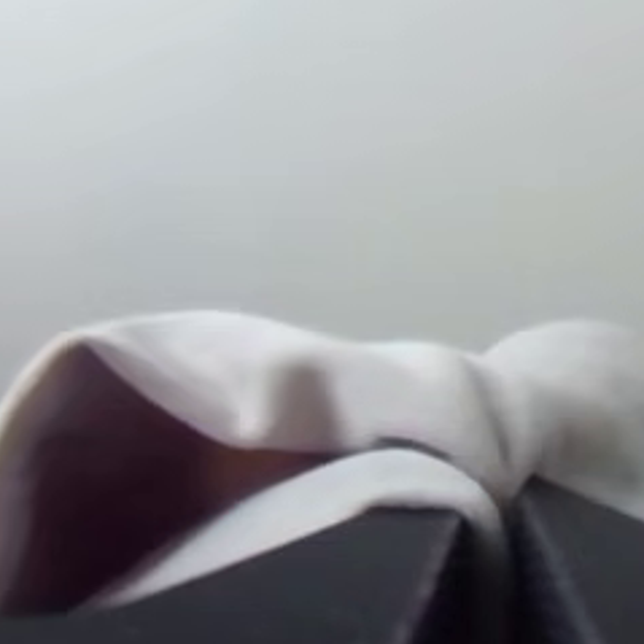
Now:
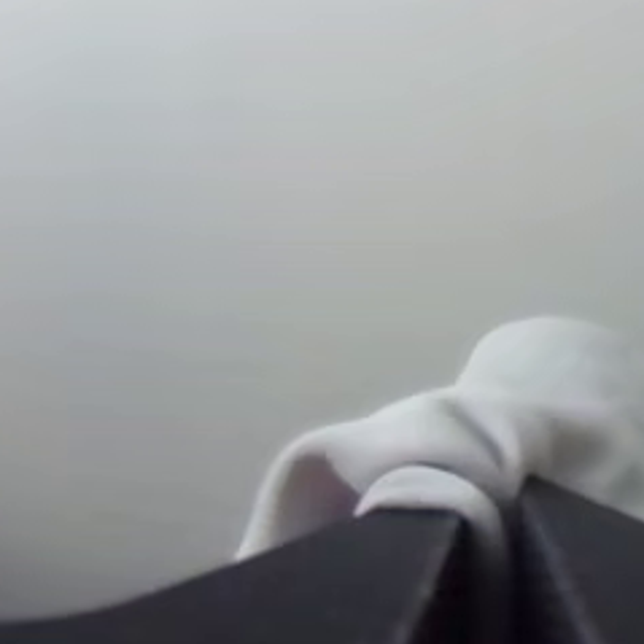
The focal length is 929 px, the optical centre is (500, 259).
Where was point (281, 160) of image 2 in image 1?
[332, 304]
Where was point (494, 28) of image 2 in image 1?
[530, 185]
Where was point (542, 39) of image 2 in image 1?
[574, 195]
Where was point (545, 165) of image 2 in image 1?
[577, 311]
